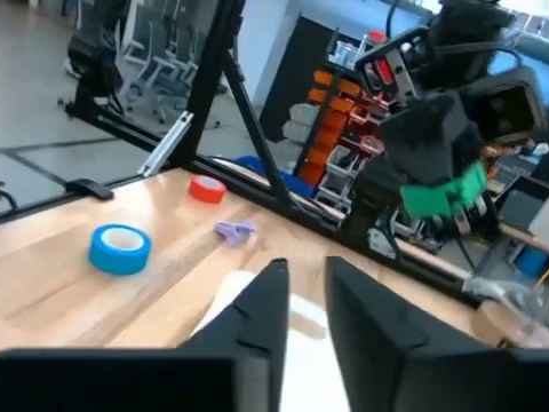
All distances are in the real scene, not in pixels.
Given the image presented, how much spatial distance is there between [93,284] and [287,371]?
0.668 ft

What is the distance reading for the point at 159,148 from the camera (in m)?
0.67

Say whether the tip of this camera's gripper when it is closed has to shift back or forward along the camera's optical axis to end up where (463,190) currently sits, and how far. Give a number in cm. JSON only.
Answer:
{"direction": "forward", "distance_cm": 15.4}

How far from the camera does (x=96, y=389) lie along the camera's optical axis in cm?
3.6

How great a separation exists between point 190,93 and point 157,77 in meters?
4.06

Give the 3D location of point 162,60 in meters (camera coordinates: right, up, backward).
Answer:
(-1.296, 1.693, -4.308)

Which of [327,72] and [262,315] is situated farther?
[327,72]

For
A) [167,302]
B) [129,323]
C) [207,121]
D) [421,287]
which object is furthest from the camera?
[207,121]

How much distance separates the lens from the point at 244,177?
0.78 m

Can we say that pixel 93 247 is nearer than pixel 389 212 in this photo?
Yes

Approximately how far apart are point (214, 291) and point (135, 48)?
14.661 feet

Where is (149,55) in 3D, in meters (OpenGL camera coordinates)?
(-1.427, 1.711, -4.217)

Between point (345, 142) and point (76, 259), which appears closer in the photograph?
point (76, 259)

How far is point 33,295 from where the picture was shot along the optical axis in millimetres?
318

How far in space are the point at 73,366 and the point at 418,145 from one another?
264 mm

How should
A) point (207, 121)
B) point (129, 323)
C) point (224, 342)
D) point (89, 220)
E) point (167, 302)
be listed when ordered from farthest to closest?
1. point (207, 121)
2. point (89, 220)
3. point (167, 302)
4. point (129, 323)
5. point (224, 342)

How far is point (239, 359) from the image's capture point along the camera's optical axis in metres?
0.04

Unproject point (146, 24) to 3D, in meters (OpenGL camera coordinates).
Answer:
(-1.429, 2.029, -4.145)

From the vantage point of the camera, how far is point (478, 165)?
0.29 m

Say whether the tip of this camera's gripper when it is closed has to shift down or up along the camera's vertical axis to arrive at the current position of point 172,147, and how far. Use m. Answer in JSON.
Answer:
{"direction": "up", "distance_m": 0.128}

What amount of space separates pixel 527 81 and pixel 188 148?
1.905 feet

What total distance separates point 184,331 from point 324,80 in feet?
8.88

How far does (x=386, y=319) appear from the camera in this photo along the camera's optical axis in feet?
0.22

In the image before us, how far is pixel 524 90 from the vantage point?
27.7 cm

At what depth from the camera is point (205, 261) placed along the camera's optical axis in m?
0.47

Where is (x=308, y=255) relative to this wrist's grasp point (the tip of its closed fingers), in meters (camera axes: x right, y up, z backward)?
(0.045, -0.061, -0.492)

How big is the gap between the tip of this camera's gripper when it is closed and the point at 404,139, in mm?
200
